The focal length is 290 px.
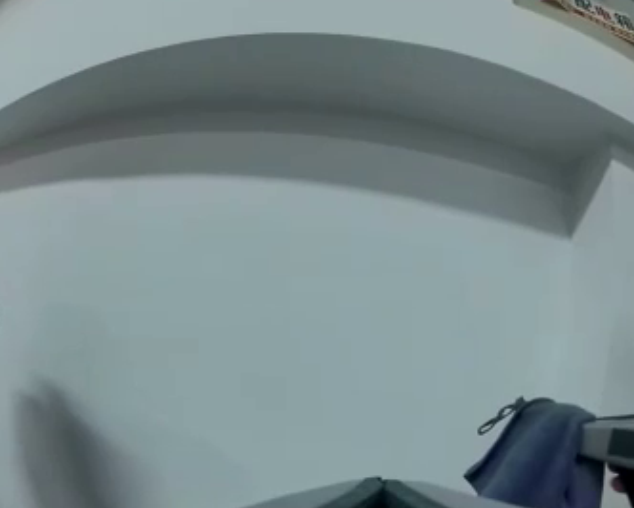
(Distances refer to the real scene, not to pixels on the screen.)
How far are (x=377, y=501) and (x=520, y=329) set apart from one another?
437 mm

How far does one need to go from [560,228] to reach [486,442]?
405 millimetres

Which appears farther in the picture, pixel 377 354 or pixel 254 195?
pixel 254 195

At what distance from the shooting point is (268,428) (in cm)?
41.6

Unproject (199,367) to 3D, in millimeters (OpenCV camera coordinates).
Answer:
(-207, 182, 464)

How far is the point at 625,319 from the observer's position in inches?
10.05

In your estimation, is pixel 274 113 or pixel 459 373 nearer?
pixel 459 373

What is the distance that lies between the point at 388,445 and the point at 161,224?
1.856 ft

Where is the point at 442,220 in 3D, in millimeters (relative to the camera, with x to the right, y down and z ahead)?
(201, -62, 454)

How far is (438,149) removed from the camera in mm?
488

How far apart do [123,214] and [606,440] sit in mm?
778

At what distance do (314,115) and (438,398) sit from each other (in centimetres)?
54.3

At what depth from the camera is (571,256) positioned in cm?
39.1

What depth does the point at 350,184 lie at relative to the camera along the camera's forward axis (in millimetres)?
498

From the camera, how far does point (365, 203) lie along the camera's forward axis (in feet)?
1.588

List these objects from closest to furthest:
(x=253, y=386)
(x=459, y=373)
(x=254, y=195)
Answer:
(x=459, y=373)
(x=253, y=386)
(x=254, y=195)

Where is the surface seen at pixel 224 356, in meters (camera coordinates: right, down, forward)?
(-0.159, 0.162, 0.461)

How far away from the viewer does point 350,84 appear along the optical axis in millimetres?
471

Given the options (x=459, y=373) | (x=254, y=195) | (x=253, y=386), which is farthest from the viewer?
(x=254, y=195)

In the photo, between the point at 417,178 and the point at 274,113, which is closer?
the point at 417,178

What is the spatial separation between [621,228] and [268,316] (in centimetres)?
57.0

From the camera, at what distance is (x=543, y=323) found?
1.232 ft

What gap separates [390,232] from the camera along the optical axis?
18.25 inches
